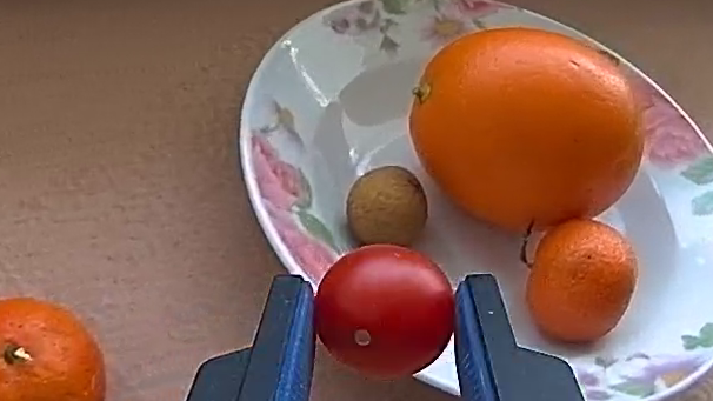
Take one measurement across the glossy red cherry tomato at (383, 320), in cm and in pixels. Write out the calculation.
True size ≈ 2.3 cm
Edges: (381, 377), (386, 244)
Apparent size = √((386 − 381)² + (377 − 244)²) = 133 px
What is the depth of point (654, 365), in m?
0.187
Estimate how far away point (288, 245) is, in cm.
18.2
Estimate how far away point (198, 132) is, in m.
0.240
